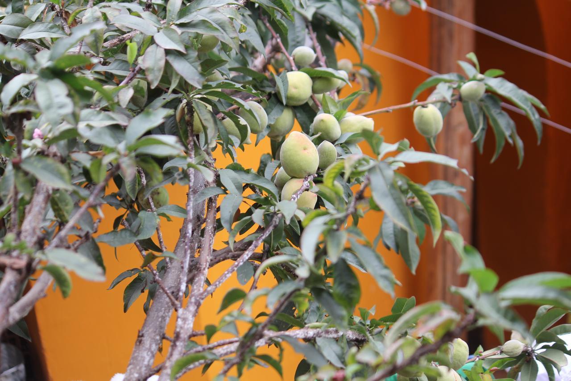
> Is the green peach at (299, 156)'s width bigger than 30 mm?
yes
